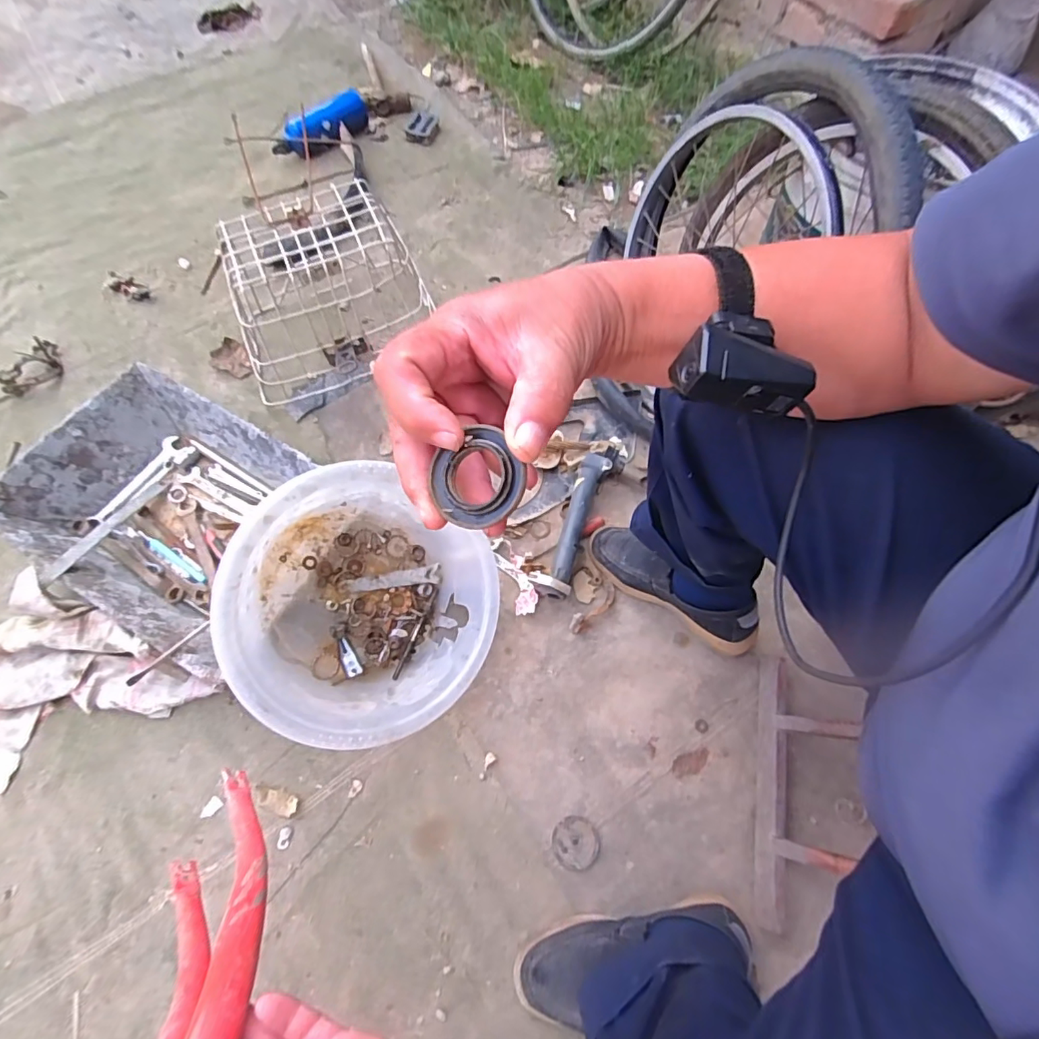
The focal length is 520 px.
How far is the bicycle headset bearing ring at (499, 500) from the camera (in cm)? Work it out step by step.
Edges: (478, 424), (478, 530)
Physical span ≈ 4.6 cm
Span in pixels = 530 − 424 = 106 px
Depth = focal length × physical span ÷ span in pixels = 520 × 4.6 ÷ 106 = 22.6 cm
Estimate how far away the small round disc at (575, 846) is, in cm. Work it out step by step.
Edges: (575, 814), (575, 872)
Physical span ≈ 7.5 cm
Span in pixels = 872 − 814 = 58 px
Depth = focal length × physical span ÷ span in pixels = 520 × 7.5 ÷ 58 = 67.2 cm
